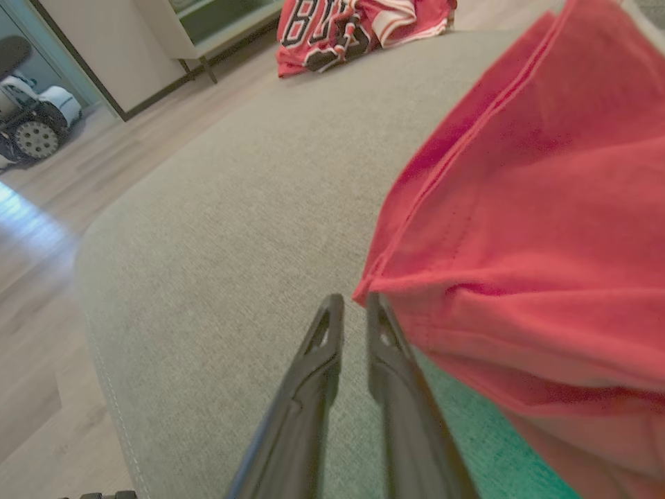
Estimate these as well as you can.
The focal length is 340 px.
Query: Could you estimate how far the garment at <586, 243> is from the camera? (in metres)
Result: 0.092 m.
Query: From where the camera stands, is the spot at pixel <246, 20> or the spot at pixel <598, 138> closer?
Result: The spot at pixel <598, 138>.
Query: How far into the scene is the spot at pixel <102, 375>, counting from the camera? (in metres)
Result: 0.228 m.
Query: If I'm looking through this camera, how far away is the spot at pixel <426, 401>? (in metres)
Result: 0.063 m.
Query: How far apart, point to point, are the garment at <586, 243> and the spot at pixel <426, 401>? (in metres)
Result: 0.068 m.
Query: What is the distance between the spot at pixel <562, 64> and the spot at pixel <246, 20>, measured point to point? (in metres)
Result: 2.258 m.
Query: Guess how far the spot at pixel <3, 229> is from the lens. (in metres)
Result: 1.585 m.
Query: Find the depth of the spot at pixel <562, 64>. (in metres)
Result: 0.101 m.
